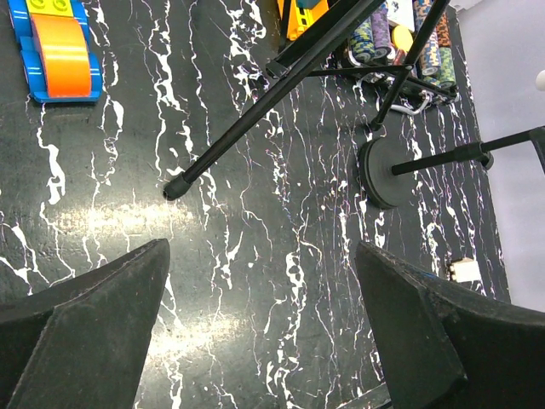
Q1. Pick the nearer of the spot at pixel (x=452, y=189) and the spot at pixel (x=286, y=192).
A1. the spot at pixel (x=286, y=192)

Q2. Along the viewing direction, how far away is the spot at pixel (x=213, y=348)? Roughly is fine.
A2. 14 inches

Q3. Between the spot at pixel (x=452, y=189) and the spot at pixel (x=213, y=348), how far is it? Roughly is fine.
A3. 21 inches

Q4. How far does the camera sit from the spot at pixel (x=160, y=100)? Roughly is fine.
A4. 14 inches

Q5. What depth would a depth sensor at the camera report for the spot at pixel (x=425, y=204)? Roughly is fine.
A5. 23 inches

